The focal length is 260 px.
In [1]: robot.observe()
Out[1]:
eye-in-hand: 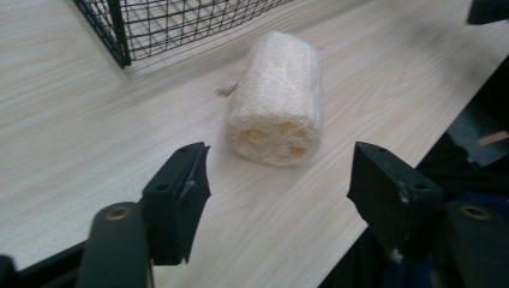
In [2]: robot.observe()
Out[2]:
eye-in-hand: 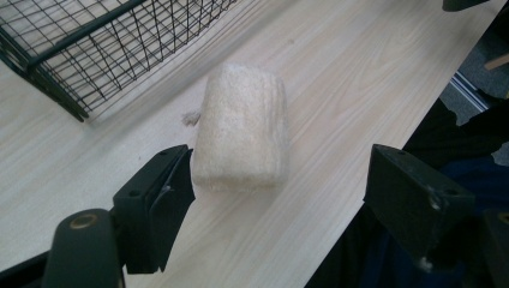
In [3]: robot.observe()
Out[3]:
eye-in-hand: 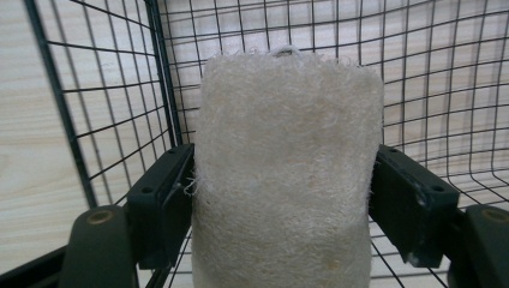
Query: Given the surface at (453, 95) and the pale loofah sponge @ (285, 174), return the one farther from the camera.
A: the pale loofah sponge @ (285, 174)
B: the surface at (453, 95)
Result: B
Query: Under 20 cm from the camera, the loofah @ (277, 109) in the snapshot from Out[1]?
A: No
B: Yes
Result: B
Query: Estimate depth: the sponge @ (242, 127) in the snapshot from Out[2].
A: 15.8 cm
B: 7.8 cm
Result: A
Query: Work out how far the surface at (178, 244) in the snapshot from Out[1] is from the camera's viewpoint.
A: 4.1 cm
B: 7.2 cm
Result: B
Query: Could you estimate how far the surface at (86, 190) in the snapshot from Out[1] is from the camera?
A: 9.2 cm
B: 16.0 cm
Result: B
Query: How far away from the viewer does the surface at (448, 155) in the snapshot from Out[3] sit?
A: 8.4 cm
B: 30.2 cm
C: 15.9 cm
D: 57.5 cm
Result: C
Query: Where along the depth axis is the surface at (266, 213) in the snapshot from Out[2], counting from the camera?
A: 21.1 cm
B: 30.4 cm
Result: A
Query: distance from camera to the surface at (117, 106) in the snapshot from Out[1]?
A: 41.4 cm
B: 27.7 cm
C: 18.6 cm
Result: C
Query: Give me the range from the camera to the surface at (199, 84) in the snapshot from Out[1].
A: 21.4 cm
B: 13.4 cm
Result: A
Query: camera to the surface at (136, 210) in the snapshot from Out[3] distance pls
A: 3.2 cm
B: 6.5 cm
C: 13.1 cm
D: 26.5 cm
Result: B
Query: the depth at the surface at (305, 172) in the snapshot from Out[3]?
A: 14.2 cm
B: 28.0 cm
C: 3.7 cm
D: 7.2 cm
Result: D
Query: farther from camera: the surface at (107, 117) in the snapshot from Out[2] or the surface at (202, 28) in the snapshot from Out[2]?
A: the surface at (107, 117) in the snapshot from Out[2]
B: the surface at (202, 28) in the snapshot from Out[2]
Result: B
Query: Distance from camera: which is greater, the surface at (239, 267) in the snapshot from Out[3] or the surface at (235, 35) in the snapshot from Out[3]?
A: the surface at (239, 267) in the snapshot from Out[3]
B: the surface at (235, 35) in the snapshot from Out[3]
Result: B
